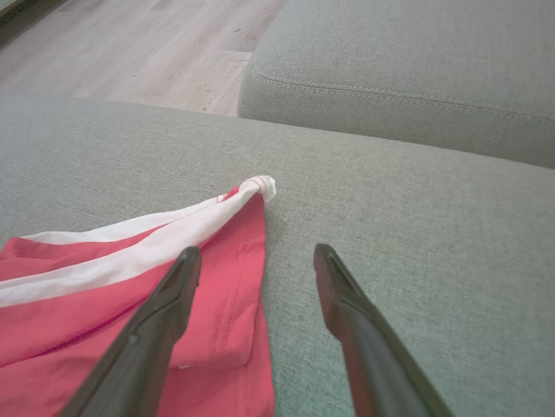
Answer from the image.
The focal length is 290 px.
> Depth ordering question: point [426, 260] in front of point [71, 121] relative to the camera? True or false?
True
> How much farther off is point [32, 113] than point [0, 281]?
212 mm
> Guess how far point [501, 89] is from the lens.
326 mm
> If I'm looking through this camera, how far away is point [32, 194]?
260 mm
> how far is it point [0, 281] to point [32, 113]
323 mm
> What's the distance to point [102, 145] from the camera position?
299 mm
